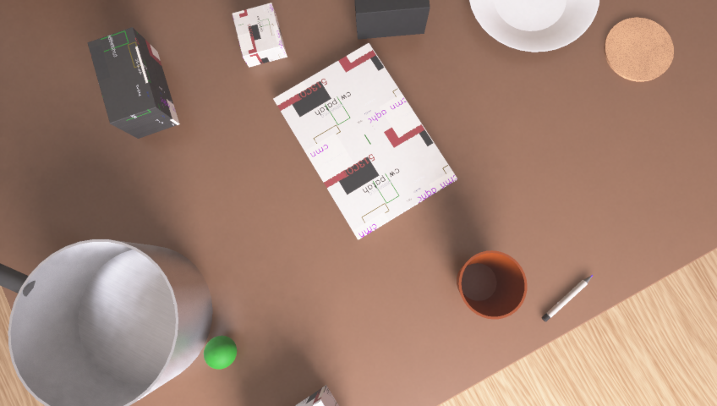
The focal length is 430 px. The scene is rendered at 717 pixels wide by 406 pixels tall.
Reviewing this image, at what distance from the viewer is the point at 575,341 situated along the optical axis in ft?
4.172

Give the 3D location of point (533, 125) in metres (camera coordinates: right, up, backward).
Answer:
(0.255, 0.113, -0.631)

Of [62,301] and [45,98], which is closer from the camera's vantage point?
[62,301]

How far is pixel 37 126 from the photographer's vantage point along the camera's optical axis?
0.656 m

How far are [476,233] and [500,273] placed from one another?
6.5 cm

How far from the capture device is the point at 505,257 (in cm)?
53.3

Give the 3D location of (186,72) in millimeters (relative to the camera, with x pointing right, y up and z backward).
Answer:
(-263, 200, -660)

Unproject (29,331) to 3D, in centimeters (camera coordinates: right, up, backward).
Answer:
(-40.1, -15.6, -52.6)

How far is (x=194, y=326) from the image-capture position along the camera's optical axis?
1.788 ft

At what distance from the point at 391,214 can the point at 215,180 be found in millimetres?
263

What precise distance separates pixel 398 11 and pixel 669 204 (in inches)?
18.33

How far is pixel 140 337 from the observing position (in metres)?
0.604

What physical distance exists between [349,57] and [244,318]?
405mm

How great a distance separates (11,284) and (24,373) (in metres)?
0.104

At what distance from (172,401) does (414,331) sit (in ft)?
1.141

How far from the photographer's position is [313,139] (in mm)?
623

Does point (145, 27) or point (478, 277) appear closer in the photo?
point (478, 277)

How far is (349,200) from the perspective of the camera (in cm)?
60.9

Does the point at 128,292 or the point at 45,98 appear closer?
the point at 128,292

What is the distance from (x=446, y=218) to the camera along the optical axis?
24.27 inches

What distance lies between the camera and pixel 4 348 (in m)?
1.324
